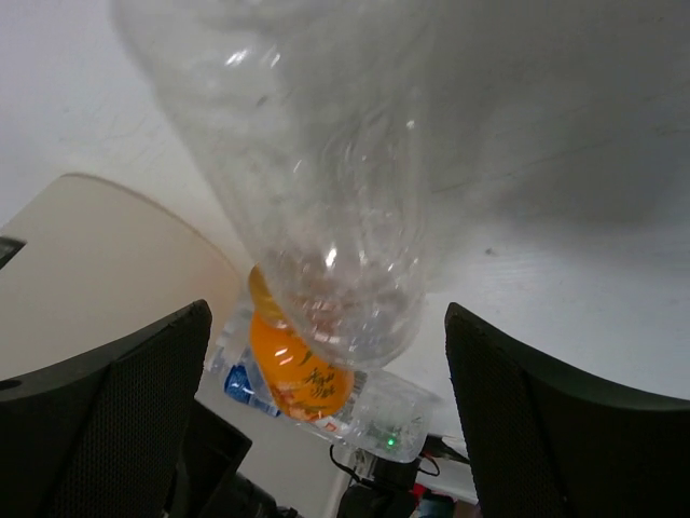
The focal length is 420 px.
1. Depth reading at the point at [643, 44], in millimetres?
97 mm
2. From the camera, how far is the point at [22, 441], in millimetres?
64 mm
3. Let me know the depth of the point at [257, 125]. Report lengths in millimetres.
172 mm
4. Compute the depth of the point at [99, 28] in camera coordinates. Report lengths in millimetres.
159 mm
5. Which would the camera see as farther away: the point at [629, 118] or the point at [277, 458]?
the point at [277, 458]
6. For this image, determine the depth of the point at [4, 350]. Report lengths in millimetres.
215 mm
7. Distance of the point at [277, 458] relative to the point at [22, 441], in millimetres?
861 mm
